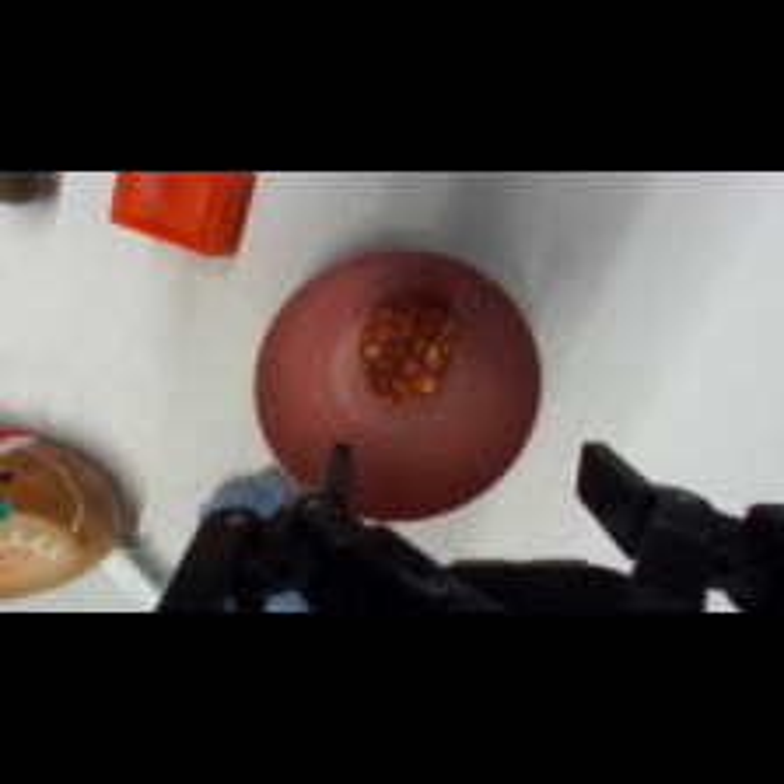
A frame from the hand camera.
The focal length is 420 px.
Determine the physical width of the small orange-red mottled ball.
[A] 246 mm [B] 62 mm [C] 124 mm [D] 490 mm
B
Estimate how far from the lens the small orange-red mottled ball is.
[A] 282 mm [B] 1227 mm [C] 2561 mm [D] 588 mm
A
